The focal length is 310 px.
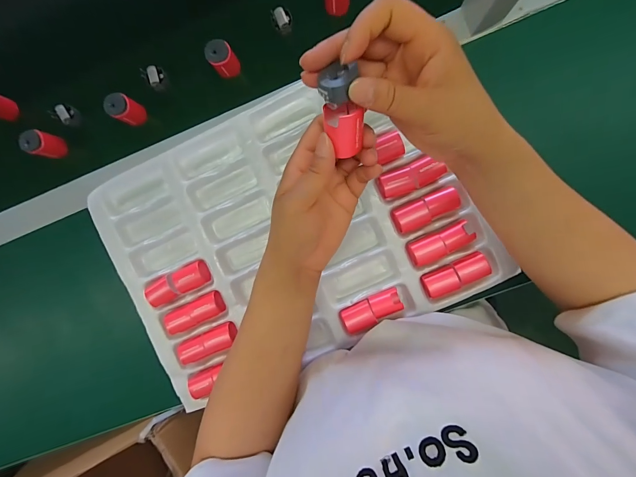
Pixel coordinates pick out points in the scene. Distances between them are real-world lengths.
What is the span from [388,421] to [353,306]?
17.4cm

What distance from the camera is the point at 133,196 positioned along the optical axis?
0.412 m

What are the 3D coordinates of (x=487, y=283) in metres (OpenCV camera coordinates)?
(0.203, 0.054, 0.376)

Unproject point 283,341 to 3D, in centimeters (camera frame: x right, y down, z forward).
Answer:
(-3.3, 9.9, 30.2)

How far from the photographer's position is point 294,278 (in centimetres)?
27.9

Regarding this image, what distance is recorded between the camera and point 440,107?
22.2 centimetres

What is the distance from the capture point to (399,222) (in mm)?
366

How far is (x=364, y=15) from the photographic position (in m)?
0.194

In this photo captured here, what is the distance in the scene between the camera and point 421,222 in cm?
36.4

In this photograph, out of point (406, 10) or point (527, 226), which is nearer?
point (406, 10)

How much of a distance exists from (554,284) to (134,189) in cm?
50.4

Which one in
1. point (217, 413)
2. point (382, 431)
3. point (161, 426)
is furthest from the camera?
point (161, 426)

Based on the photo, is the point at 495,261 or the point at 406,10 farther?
the point at 495,261

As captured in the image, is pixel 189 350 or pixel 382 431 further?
pixel 189 350

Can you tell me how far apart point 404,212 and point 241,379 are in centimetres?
24.9

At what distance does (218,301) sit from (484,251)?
33.1 cm

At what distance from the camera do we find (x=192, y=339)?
15.68 inches

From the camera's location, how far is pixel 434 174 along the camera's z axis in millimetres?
365

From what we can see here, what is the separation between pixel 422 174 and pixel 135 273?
1.241ft

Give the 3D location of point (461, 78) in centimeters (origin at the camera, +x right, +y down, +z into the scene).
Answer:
(10.1, -11.2, 22.0)

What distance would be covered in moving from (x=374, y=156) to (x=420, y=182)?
135 mm

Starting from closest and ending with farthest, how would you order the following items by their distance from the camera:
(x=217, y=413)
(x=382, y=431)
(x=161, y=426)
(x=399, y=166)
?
(x=382, y=431)
(x=217, y=413)
(x=399, y=166)
(x=161, y=426)

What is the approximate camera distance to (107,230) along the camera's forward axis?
404 mm
